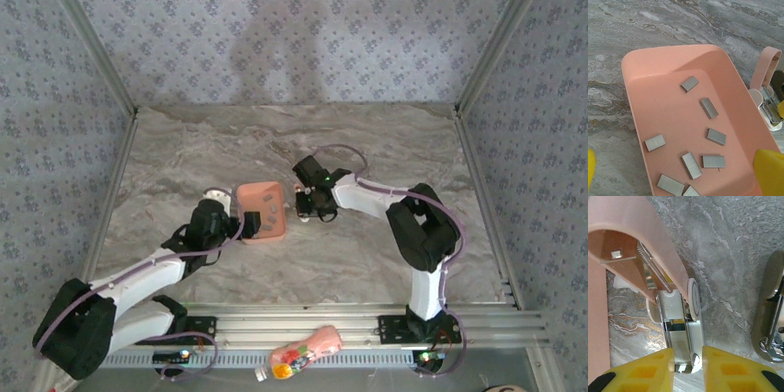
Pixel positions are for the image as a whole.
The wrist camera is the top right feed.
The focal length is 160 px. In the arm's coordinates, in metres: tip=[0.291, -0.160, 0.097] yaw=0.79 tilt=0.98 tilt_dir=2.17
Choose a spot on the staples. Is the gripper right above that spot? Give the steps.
Staples: pixel (716, 136)
Going straight down, the gripper lands at: (653, 170)
Error right in the image ~ 0.072 m
Error up in the image ~ 0.037 m
Image right, in the arm's axes = (cos(yaw), sin(yaw)) = (cos(0.79), sin(0.79)) = (0.704, 0.710)
Image up, in the arm's axes = (-sin(yaw), cos(yaw)) = (-0.710, 0.704)
Move = error right * image right + error up * image up = 0.072 * (0.704, 0.710) + 0.037 * (-0.710, 0.704) = (0.024, 0.077) m
New position = tip + move = (0.291, -0.160) + (0.024, 0.077) = (0.315, -0.083) m
Length of the move = sqrt(0.024**2 + 0.077**2) = 0.081 m
Lined up (within 0.02 m)? 0.081 >= 0.02, so no
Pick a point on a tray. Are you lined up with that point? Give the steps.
Tray: pixel (662, 102)
Going straight down, the gripper lands at: (653, 170)
Error right in the image ~ 0.006 m
Error up in the image ~ 0.075 m
Image right, in the arm's axes = (cos(yaw), sin(yaw)) = (cos(0.79), sin(0.79)) = (0.704, 0.710)
Image up, in the arm's axes = (-sin(yaw), cos(yaw)) = (-0.710, 0.704)
Move = error right * image right + error up * image up = 0.006 * (0.704, 0.710) + 0.075 * (-0.710, 0.704) = (-0.049, 0.057) m
New position = tip + move = (0.291, -0.160) + (-0.049, 0.057) = (0.242, -0.103) m
Length of the move = sqrt((-0.049)**2 + 0.057**2) = 0.075 m
Lined up (within 0.02 m)? 0.075 >= 0.02, so no
